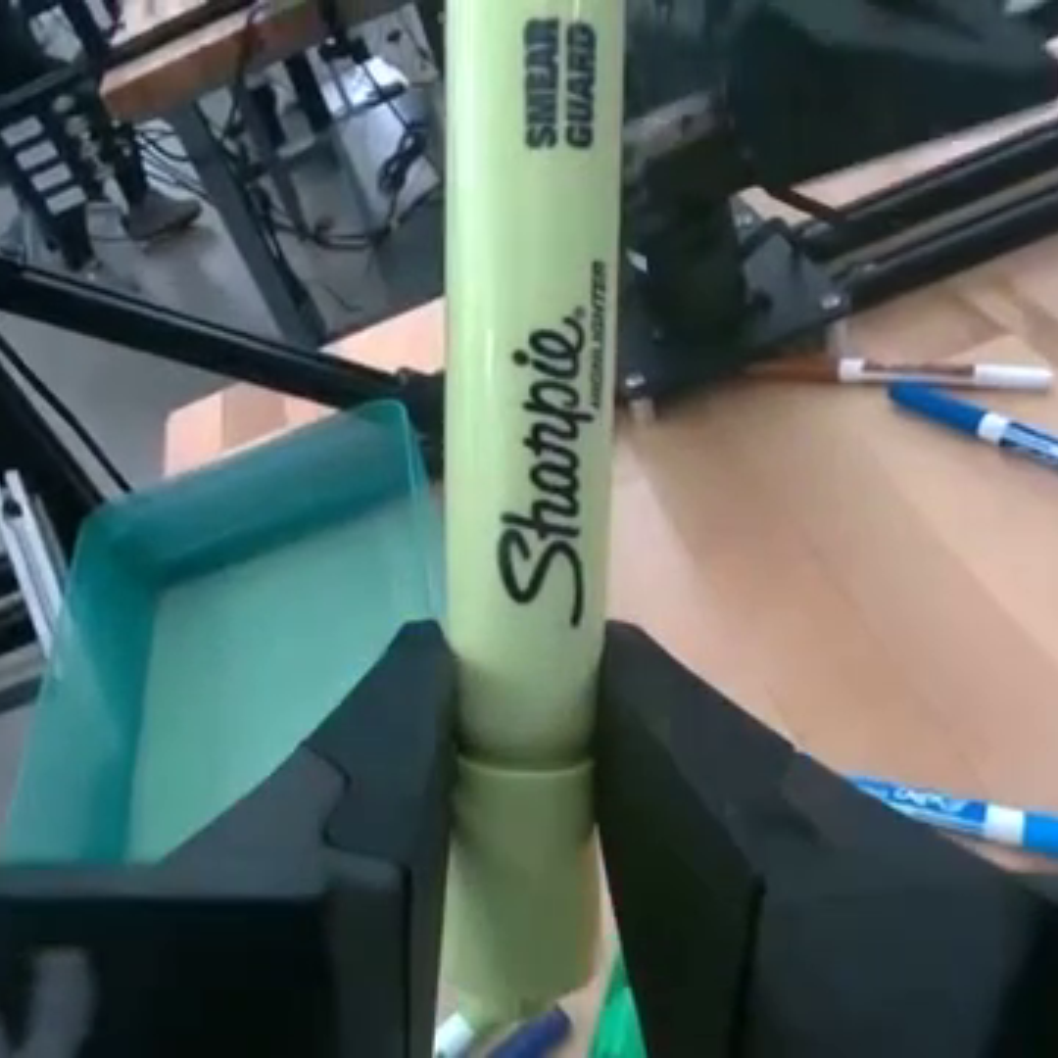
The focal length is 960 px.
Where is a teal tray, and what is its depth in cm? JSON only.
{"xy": [254, 571], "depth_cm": 53.7}
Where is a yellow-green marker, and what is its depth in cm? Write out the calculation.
Pixel: (536, 48)
Endpoints: (447, 512), (606, 513)
Span in pixels = sqrt((606 - 447)**2 + (513 - 512)**2) = 159 px
True span ~ 1.6 cm
Depth = focal length * true span / span in pixels = 960 * 1.6 / 159 = 9.7 cm
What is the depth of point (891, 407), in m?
0.454
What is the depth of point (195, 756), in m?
0.453
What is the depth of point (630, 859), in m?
0.087
